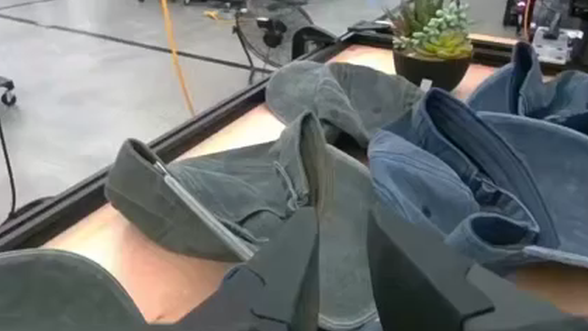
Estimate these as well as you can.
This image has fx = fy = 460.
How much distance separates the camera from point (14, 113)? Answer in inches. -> About 100.6 in.
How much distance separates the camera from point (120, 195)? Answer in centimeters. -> About 33.3 cm.
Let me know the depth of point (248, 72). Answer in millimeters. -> About 3268 mm.
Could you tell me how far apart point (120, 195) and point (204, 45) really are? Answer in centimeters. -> About 369.1 cm.
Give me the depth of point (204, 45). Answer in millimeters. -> About 3819 mm.
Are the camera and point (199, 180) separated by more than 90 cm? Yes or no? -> No.
